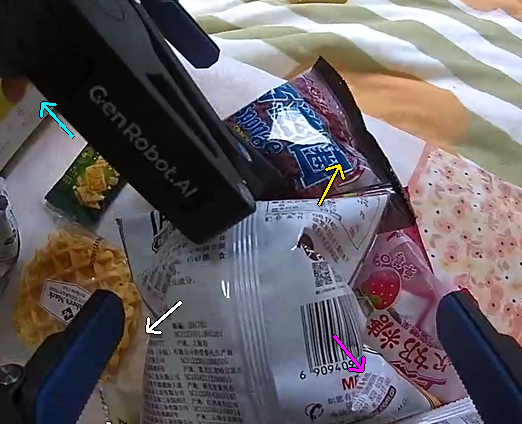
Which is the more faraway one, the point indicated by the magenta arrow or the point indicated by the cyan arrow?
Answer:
point indicated by the cyan arrow
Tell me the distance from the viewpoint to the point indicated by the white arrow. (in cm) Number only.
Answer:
19.0
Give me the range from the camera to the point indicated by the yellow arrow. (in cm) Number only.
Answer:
15.8
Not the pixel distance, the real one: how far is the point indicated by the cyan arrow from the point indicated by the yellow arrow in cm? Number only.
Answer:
23.0
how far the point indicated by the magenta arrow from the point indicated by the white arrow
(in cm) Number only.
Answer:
12.9
